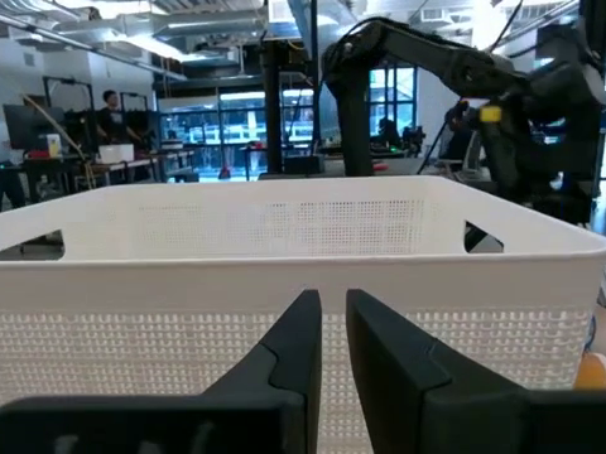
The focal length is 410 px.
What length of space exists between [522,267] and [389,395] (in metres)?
0.112

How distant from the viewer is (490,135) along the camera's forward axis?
1.766 ft

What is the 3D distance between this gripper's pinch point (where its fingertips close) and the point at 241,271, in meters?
0.052

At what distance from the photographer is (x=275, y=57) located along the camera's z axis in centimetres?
121.3

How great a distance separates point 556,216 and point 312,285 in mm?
472

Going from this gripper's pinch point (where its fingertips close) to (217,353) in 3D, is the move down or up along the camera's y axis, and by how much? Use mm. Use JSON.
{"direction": "down", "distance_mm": 31}

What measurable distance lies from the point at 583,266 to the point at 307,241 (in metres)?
0.295

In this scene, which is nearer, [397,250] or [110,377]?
[110,377]

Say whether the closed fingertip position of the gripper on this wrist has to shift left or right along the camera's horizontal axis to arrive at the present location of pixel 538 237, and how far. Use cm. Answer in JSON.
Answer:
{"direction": "right", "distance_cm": 12.5}

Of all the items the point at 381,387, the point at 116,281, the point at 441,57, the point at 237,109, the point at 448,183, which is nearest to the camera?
the point at 381,387

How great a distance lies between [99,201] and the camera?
0.383m

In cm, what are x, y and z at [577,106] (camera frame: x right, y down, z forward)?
(31.2, -13.7, 47.1)

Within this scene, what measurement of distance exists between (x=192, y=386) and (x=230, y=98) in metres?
5.398

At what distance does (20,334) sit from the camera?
0.168 meters

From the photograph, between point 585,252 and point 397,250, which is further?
point 397,250

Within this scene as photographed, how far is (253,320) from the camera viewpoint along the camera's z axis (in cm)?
15.8

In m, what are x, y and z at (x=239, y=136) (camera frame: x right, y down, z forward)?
(-0.824, -1.158, 5.236)

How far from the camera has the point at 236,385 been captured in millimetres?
60

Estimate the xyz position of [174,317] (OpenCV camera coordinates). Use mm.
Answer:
(-51, 36, 160)

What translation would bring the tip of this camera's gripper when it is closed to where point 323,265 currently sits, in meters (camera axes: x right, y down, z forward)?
(0.001, -0.006, 0.044)

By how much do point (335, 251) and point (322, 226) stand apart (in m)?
0.030

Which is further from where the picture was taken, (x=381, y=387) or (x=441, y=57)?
(x=441, y=57)

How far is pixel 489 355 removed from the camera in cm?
16.9

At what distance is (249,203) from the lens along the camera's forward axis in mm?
434

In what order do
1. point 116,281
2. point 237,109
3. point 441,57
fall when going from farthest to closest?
point 237,109
point 441,57
point 116,281

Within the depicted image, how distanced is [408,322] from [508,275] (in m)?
0.096

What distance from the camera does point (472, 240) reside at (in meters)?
0.357
